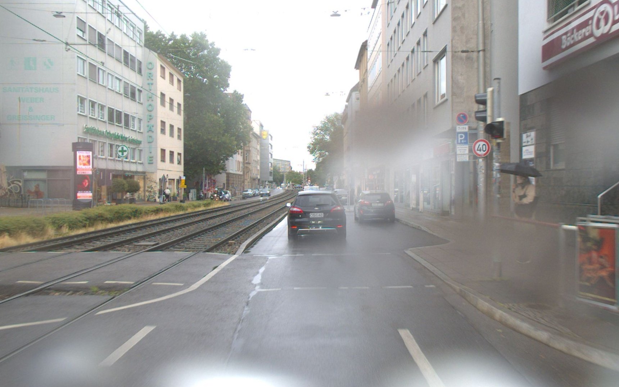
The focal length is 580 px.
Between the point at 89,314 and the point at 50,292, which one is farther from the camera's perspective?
the point at 50,292

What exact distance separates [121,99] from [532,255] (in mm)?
55837

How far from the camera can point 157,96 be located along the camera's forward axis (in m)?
68.4

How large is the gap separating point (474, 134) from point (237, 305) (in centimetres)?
1658

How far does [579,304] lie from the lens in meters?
6.58

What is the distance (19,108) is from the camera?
48.7 m

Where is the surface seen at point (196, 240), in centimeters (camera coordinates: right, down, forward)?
(-369, 147, 1920)

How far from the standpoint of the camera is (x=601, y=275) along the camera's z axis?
6.12 meters

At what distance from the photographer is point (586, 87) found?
13041 mm

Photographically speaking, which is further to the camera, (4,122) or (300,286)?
(4,122)

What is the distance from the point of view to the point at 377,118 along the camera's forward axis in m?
55.8

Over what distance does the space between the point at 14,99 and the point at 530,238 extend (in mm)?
48538

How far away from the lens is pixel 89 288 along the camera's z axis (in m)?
9.17

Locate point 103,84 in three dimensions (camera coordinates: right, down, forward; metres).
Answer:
(-19.64, -9.95, 56.16)

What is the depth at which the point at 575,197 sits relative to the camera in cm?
1353

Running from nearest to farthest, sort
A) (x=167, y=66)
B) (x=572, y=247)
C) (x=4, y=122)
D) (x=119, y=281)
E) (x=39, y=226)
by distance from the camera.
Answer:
(x=572, y=247)
(x=119, y=281)
(x=39, y=226)
(x=4, y=122)
(x=167, y=66)

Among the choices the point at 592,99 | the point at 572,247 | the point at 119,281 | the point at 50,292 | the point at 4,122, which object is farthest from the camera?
the point at 4,122

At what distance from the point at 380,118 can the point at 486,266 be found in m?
43.1

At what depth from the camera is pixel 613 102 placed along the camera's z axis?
39.5 ft

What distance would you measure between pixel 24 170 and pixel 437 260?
4558 centimetres

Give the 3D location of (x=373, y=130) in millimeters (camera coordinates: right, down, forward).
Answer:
(6562, -6147, 58938)

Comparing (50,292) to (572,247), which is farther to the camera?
(50,292)

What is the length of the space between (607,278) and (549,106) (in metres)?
10.0
